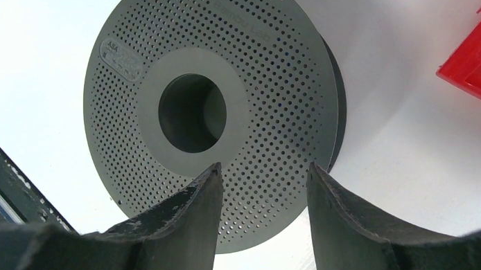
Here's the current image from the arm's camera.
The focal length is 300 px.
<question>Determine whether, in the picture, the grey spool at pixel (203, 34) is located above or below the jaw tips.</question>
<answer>above</answer>
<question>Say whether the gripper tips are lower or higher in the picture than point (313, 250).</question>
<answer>higher</answer>
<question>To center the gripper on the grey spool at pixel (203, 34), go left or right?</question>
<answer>left</answer>
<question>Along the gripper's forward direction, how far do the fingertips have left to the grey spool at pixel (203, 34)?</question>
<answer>3.8 in</answer>
